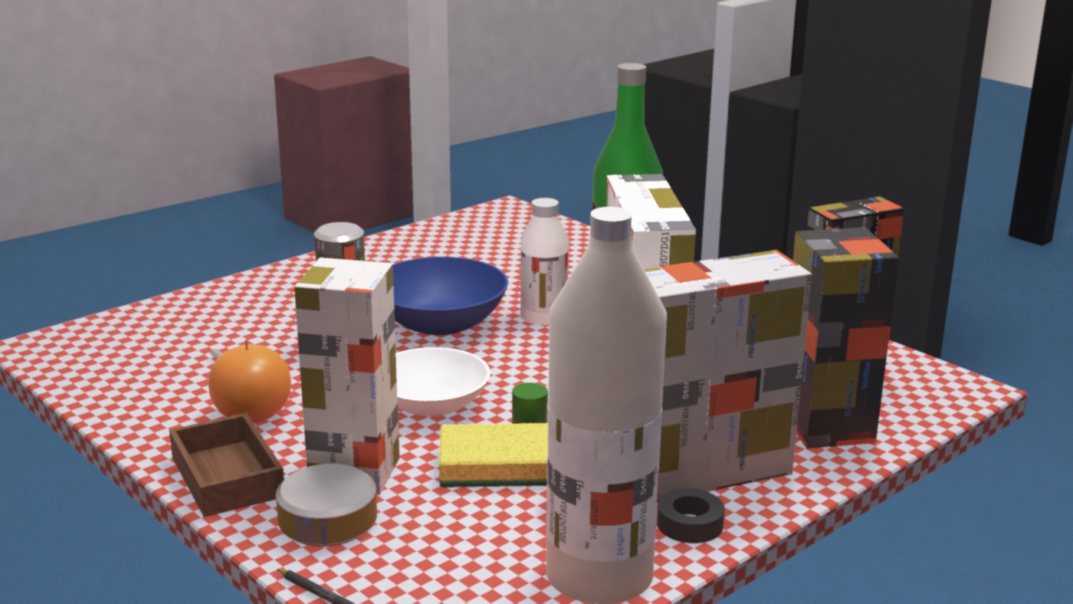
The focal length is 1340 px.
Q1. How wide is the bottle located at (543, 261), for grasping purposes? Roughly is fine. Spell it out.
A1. Five centimetres.

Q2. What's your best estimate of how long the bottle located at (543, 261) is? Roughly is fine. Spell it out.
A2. Fifteen centimetres.

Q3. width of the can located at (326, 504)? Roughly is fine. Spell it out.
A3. Eight centimetres.

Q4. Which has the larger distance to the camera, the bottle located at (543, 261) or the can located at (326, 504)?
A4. The bottle.

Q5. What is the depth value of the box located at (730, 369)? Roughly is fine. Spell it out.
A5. One hundred seventeen centimetres.

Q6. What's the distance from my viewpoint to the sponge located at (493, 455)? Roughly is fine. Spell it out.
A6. One hundred twenty-two centimetres.

